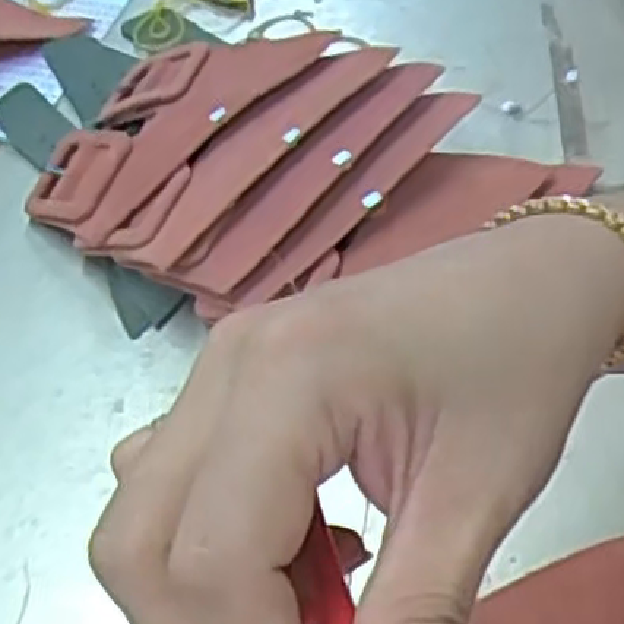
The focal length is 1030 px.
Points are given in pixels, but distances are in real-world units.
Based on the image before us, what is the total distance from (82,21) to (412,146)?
231 mm

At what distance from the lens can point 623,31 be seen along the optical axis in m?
0.52

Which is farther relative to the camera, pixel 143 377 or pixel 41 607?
pixel 143 377

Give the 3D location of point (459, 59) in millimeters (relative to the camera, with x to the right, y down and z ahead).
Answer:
(75, -129, 520)

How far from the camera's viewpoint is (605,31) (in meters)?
0.52

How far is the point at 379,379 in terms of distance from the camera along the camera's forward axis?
18.4cm

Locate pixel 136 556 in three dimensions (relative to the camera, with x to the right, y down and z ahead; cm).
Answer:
(-3.1, 4.3, 18.5)

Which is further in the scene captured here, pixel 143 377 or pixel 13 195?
pixel 13 195

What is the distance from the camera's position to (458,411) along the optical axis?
0.19 meters

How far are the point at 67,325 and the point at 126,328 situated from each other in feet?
0.08

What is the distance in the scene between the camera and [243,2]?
1.844ft

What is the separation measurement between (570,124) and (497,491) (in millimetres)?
328

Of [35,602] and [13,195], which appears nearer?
[35,602]

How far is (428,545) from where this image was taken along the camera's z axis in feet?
0.61

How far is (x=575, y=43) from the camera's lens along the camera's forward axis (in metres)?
0.52

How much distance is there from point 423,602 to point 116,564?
5.5cm

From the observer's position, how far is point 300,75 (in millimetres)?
450

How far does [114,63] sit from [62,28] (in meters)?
0.04

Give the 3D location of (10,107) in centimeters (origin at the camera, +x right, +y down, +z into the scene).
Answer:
(-15.2, -10.3, 52.0)

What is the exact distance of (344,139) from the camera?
43.1cm

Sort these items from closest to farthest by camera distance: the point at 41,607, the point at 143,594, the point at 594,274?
the point at 143,594, the point at 594,274, the point at 41,607

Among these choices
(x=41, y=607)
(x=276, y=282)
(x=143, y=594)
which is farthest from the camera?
(x=276, y=282)

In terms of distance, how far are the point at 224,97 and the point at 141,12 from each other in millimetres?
140
